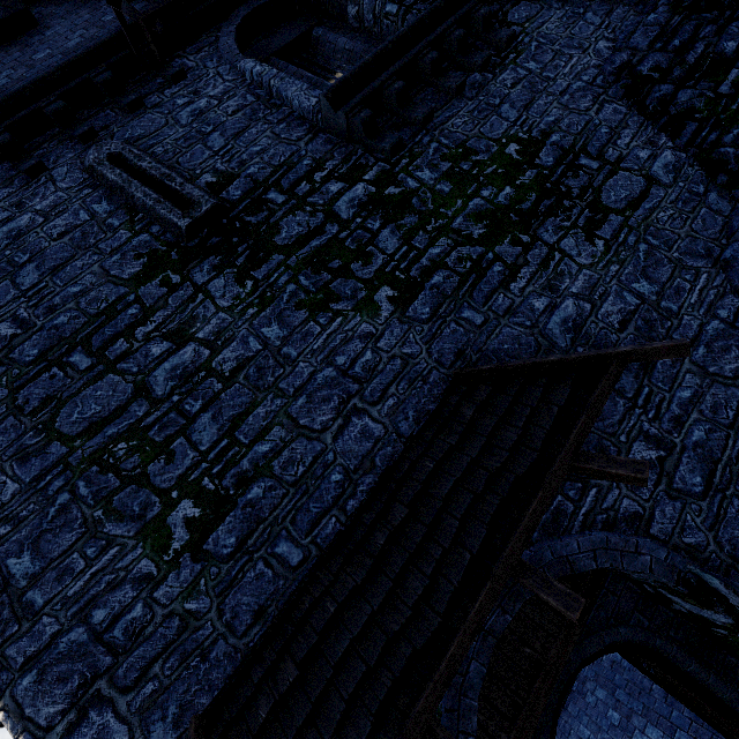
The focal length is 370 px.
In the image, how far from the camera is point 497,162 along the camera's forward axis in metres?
5.91

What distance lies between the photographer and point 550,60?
272 inches

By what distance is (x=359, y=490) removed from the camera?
13.1 ft

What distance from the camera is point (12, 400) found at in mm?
4488

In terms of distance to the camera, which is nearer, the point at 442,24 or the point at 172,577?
the point at 172,577

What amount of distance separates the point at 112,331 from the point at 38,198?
9.88ft

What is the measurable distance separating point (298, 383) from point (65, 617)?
3200 mm

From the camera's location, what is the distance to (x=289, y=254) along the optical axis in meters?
5.27

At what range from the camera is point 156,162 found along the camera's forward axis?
5887 millimetres

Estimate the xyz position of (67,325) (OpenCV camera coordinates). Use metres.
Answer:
(-3.99, -0.59, 4.89)

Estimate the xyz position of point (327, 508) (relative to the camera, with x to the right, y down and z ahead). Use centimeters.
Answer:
(-45, 148, 394)

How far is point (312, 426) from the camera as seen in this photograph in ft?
14.1

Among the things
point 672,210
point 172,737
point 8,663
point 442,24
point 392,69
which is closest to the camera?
point 172,737

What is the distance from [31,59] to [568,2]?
34.1 feet

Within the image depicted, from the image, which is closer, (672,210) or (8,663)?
(8,663)

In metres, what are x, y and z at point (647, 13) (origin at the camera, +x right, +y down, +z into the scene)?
(5.49, -7.04, 7.30)

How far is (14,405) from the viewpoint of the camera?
176 inches

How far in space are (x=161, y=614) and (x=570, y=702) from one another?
8.80 m

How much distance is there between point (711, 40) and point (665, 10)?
4.17ft

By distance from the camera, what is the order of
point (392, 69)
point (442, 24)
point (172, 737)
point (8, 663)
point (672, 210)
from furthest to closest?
1. point (442, 24)
2. point (392, 69)
3. point (672, 210)
4. point (8, 663)
5. point (172, 737)

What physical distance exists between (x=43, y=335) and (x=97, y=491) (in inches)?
91.7

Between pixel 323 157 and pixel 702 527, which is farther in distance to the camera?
pixel 323 157

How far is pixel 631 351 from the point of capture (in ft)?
11.7
